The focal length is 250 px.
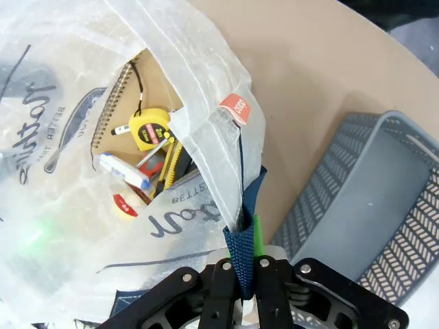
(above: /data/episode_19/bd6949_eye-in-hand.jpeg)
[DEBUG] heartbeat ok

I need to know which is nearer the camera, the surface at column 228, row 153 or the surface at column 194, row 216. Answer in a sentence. Between the surface at column 228, row 153 and the surface at column 194, row 216, the one that comes first in depth is the surface at column 228, row 153.
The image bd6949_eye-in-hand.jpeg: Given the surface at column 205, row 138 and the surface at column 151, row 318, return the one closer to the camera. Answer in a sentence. In the comparison between the surface at column 205, row 138 and the surface at column 151, row 318, the closer to the camera is the surface at column 151, row 318.
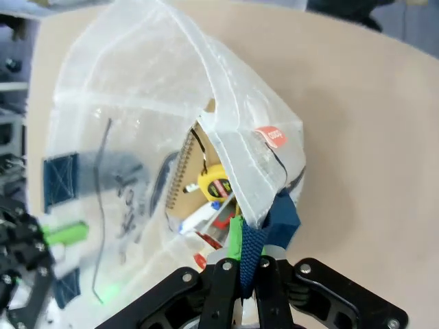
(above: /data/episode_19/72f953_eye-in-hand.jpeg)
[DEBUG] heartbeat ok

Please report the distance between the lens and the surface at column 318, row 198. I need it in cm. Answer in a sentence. Seen from the camera, the surface at column 318, row 198 lies at a depth of 37.0 cm.
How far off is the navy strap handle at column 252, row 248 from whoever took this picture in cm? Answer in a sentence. The navy strap handle at column 252, row 248 is at a depth of 10.3 cm.
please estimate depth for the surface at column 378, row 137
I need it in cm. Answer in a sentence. From where the picture was taken, the surface at column 378, row 137 is about 32.4 cm away.
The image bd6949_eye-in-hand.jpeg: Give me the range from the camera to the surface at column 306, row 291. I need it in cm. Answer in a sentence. From the lens, the surface at column 306, row 291 is about 8.6 cm away.
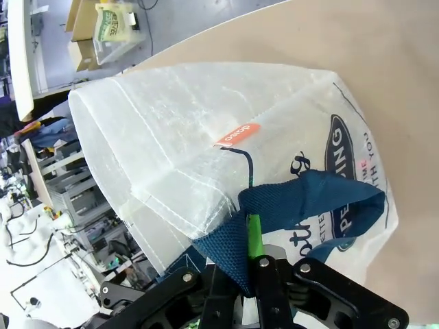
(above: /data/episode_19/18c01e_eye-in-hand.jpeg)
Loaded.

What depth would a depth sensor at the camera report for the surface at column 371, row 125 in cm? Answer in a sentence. The camera sees the surface at column 371, row 125 at a depth of 28.8 cm.
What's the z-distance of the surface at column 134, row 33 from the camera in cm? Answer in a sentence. From where the picture was taken, the surface at column 134, row 33 is about 148.2 cm away.
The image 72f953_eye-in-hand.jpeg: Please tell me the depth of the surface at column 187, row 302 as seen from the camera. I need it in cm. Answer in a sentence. The range from the camera to the surface at column 187, row 302 is 8.8 cm.
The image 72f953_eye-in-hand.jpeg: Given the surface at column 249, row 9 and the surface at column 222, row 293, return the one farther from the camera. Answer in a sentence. Measured from the camera, the farther of the surface at column 249, row 9 and the surface at column 222, row 293 is the surface at column 249, row 9.
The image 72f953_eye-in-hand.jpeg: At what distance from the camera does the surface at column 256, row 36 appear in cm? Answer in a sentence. Looking through the camera, the surface at column 256, row 36 is about 35.5 cm away.
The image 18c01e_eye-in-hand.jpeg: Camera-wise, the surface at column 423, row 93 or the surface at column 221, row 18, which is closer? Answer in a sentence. Measured from the camera, the closer of the surface at column 423, row 93 and the surface at column 221, row 18 is the surface at column 423, row 93.
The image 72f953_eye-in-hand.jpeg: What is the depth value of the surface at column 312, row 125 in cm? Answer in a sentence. Looking through the camera, the surface at column 312, row 125 is about 35.5 cm away.
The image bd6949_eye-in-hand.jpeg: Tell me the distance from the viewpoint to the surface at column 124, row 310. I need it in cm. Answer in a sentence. Along the camera's viewing axis, the surface at column 124, row 310 is 7.6 cm out.
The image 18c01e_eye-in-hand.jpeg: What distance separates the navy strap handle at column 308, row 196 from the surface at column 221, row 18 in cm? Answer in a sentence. The surface at column 221, row 18 lies at a distance from the navy strap handle at column 308, row 196 of about 132.0 cm.
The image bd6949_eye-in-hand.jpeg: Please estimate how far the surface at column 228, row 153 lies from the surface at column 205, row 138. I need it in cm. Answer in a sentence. distance from the surface at column 228, row 153 to the surface at column 205, row 138 is roughly 1.4 cm
